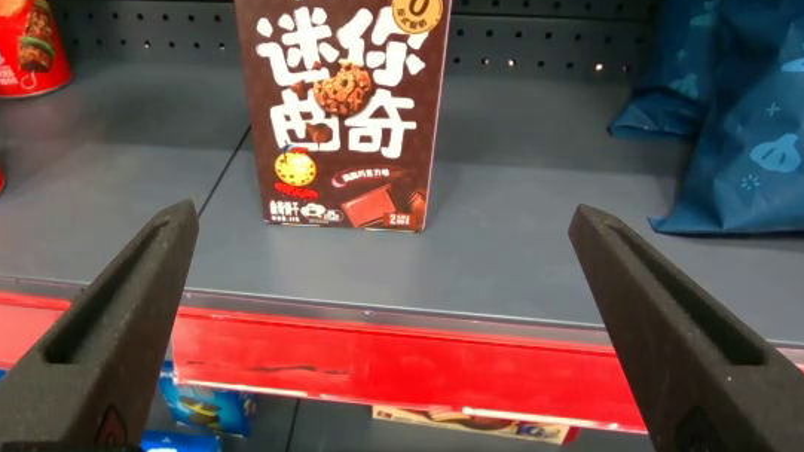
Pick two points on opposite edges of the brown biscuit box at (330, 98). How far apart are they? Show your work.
True span ≈ 9.5 cm
Endpoints: (248, 98), (439, 98)
Span in the image = 439 − 248 = 191 px
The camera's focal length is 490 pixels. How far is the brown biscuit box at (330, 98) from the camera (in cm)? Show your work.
Distance from the camera = focal length × true span / span in the image = 490 × 9.5 / 191 = 24.4 cm
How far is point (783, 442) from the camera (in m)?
0.062
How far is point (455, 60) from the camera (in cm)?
47.2
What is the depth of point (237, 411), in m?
0.621
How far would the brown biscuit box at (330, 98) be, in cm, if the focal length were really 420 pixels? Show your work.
Distance from the camera = focal length × true span / span in the image = 420 × 9.5 / 191 = 20.9 cm
